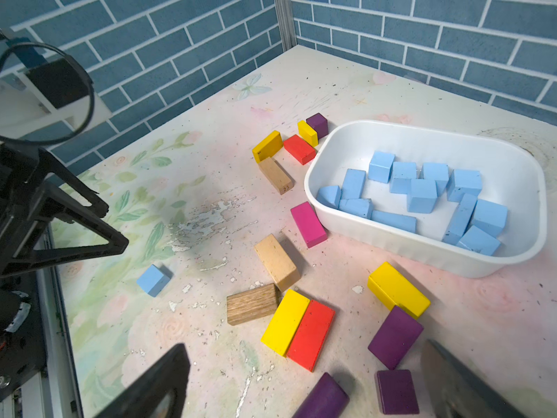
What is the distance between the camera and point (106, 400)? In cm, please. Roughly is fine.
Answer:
27 centimetres
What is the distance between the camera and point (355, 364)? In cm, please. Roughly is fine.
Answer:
23 centimetres
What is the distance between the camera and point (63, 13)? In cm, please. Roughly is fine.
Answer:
46 centimetres
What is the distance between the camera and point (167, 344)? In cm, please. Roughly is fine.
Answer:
29 centimetres
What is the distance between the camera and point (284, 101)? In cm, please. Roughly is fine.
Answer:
54 centimetres
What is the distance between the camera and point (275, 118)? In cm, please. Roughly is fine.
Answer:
51 centimetres
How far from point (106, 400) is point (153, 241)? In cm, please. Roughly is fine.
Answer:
19 centimetres
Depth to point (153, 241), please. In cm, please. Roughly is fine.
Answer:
39 centimetres
